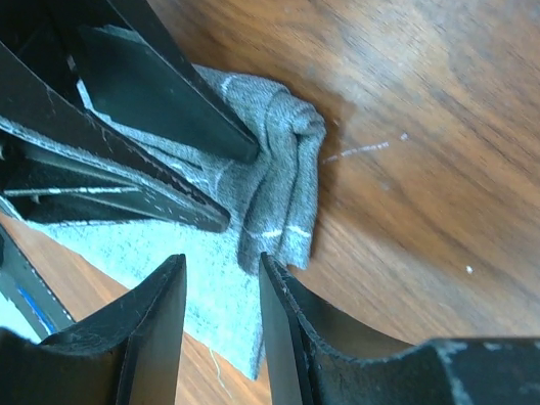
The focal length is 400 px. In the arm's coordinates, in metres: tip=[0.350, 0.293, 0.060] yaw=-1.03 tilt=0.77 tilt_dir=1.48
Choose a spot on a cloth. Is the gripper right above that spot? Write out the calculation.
Cloth: at (268, 196)
Spot straight below the gripper: (265, 231)
Gap right in the picture ≈ -0.002 m
Gap up in the picture ≈ 0.014 m
Picture right, in the arm's axes = (cos(yaw), sin(yaw)) = (cos(-1.03), sin(-1.03)) = (0.515, -0.857)
Picture up, in the arm's axes = (-sin(yaw), cos(yaw)) = (0.857, 0.515)
Move = gap right × picture right + gap up × picture up = -0.002 × (0.515, -0.857) + 0.014 × (0.857, 0.515) = (0.011, 0.009) m
New position = tip + move = (0.350, 0.293) + (0.011, 0.009) = (0.361, 0.302) m
Length of the move = √(0.011² + 0.009²) = 0.014 m
Lined up (within 0.02 m)? 0.014 < 0.02, so yes
